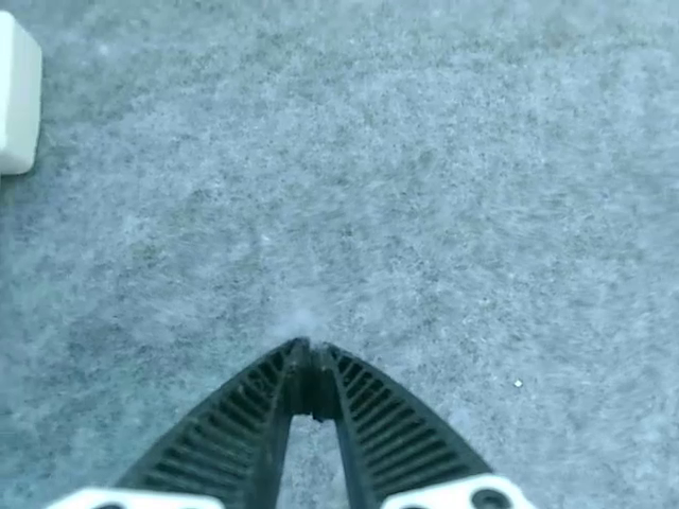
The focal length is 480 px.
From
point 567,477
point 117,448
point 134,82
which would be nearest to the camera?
point 117,448

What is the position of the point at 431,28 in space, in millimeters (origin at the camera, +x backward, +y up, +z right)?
(-189, 89, 31)

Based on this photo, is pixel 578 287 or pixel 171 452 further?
pixel 578 287

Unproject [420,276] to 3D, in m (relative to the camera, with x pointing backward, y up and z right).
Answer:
(-0.164, -0.007, 0.023)

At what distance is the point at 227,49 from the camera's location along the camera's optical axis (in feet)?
0.588

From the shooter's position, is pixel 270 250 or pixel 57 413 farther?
pixel 270 250

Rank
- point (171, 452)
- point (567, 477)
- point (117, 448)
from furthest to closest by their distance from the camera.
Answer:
point (567, 477) > point (117, 448) > point (171, 452)

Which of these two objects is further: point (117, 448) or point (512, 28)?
point (512, 28)

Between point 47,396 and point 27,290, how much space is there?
1.24 inches

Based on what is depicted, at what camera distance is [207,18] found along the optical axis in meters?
0.182

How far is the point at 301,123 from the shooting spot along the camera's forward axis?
0.174 m

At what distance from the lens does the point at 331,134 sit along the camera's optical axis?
6.86 inches

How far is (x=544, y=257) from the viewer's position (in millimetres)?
169

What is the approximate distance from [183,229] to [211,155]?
3.2cm

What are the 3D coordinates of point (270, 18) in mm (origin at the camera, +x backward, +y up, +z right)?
(-184, 91, -32)

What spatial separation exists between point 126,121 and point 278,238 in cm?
6.8

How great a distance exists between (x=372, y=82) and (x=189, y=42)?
0.229 feet

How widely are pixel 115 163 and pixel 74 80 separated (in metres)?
0.037

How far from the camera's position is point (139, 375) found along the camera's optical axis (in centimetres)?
13.7

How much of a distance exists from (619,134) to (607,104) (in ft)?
0.042

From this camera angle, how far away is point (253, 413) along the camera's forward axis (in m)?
0.101

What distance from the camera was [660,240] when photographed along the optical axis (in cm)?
17.4

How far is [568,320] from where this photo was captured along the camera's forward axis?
16.4 cm
